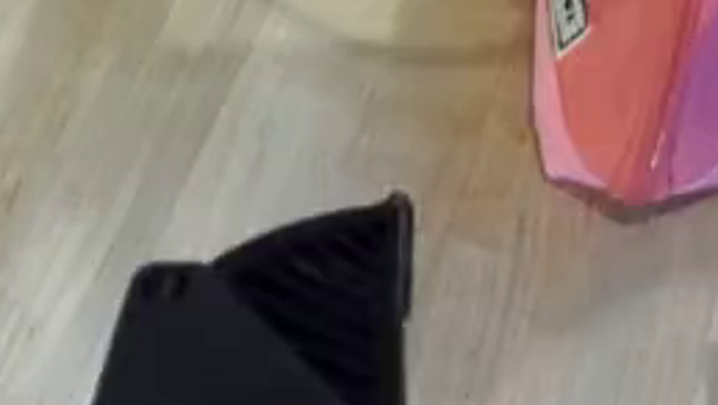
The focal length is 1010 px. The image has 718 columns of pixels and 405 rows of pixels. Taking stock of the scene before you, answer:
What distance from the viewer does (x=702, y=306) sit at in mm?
328

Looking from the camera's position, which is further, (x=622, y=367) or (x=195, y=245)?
(x=195, y=245)

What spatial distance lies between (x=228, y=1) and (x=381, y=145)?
85 millimetres

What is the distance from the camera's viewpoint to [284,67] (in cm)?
37.2

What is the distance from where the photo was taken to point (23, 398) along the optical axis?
0.331 meters

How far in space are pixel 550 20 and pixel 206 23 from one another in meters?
0.129

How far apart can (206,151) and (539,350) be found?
135mm

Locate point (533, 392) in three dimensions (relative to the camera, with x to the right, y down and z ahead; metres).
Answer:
(0.056, 0.060, 0.321)

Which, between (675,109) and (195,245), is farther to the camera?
(195,245)

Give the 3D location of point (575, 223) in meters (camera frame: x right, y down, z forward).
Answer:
(0.074, 0.007, 0.342)

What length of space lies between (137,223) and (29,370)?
0.190ft

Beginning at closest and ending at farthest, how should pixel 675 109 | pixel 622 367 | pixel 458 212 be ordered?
pixel 675 109 → pixel 622 367 → pixel 458 212

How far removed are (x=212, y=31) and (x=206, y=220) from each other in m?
0.076

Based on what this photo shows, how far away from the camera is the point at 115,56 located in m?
0.378

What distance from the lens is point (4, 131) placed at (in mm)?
369

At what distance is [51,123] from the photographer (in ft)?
1.210

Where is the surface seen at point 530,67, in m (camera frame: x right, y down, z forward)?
(0.063, -0.049, 0.366)

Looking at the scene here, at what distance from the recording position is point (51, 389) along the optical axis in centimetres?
33.1

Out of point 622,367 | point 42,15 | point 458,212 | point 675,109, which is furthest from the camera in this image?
point 42,15

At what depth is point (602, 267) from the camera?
0.335 metres

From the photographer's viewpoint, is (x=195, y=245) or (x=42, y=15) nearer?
(x=195, y=245)

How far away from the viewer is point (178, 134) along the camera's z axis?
364 mm

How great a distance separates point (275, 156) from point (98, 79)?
0.074m
